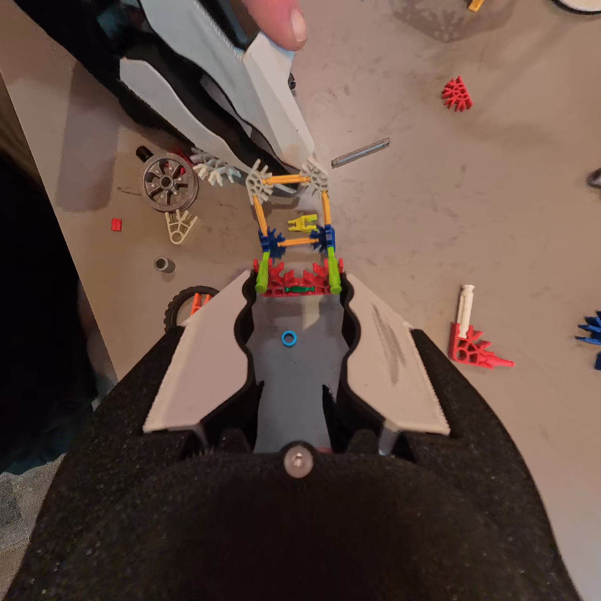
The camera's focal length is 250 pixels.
Along the camera's viewing axis, the worktop at (455, 211) is 0.165 m out.
Between the spot at pixel (364, 377) and the spot at pixel (132, 33), the one that lies farther from the camera is the spot at pixel (132, 33).
Of the spot at pixel (403, 18) and the spot at pixel (218, 55), the one nearer the lens is the spot at pixel (218, 55).
